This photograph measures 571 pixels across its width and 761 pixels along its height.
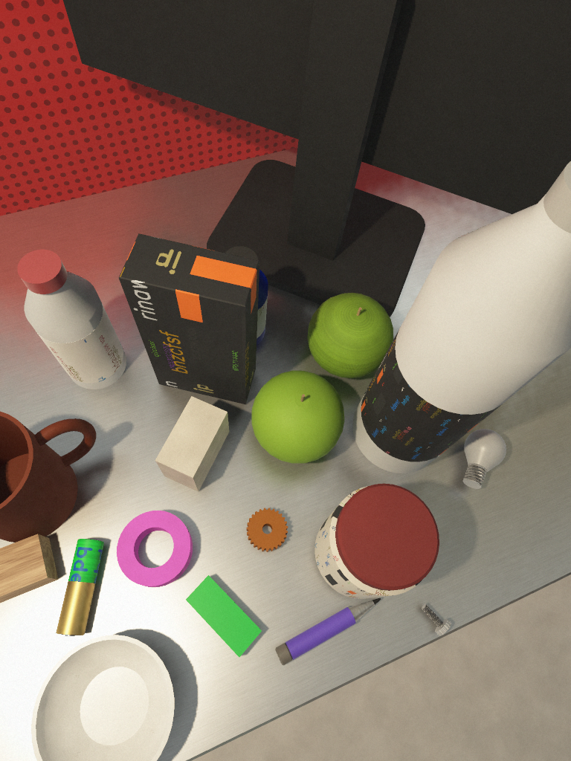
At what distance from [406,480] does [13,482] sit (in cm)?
35.2

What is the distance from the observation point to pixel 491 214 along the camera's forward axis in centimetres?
61.9

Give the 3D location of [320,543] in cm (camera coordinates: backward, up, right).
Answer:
(-39.9, -12.9, 2.8)

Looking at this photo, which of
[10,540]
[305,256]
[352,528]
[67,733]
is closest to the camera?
[352,528]

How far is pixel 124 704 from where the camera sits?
0.38 m

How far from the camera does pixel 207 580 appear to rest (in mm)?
411

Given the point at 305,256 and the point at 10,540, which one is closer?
the point at 10,540

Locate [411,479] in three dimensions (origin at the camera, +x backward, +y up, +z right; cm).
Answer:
(-47.2, -9.3, 11.8)

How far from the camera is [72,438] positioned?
0.47m

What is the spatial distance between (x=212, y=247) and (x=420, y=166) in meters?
0.23

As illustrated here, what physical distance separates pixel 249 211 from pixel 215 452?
290mm

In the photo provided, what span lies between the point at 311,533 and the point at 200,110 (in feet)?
1.81

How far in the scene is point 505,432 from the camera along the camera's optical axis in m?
0.50

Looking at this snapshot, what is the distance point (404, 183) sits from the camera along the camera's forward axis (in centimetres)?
63.1

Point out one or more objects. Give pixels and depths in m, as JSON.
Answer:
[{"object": "mug", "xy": [42, 478], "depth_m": 0.369}, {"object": "bolt", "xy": [436, 620], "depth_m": 0.414}]

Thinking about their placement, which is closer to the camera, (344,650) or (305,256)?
(344,650)

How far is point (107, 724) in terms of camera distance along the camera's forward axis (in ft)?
1.23

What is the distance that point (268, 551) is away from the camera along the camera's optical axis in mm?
437
